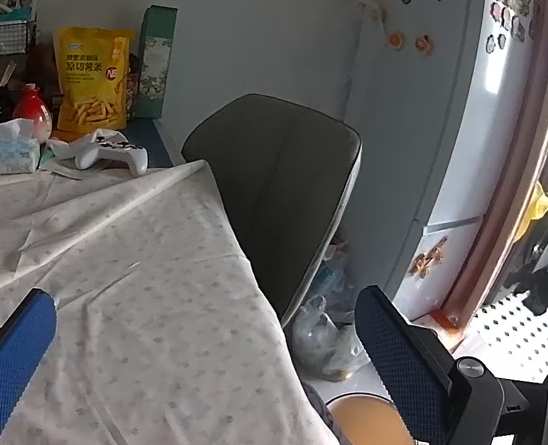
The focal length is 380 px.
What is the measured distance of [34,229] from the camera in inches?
19.14

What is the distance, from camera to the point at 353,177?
0.745 metres

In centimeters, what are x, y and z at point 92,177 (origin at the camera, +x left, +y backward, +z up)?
(35.3, -67.0, 8.5)

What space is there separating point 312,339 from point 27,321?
1241mm

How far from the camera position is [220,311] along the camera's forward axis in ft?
1.504

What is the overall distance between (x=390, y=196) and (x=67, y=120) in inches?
41.90

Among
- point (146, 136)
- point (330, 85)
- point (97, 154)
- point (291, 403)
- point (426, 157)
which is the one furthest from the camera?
point (330, 85)

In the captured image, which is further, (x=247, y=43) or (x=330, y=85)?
(x=330, y=85)

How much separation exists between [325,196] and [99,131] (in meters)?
0.520

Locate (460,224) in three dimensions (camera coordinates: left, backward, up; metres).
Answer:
(-0.703, -1.287, -0.021)

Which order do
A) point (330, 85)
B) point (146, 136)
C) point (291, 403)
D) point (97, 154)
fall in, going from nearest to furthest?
point (291, 403)
point (97, 154)
point (146, 136)
point (330, 85)

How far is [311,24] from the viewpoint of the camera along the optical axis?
1.213 meters

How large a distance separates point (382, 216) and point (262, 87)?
0.629 meters

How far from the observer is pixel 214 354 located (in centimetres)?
39.7

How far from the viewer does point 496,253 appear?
134.4 cm

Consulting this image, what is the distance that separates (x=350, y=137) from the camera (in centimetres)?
78.2

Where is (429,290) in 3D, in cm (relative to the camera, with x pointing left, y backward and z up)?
(-63.7, -142.3, -28.3)

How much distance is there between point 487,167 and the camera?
120.1 cm

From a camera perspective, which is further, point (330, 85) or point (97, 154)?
point (330, 85)

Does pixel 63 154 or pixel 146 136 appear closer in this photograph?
pixel 63 154

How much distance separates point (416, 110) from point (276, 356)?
99.4cm

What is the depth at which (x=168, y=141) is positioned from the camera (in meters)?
0.938

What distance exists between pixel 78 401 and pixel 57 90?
0.906 m
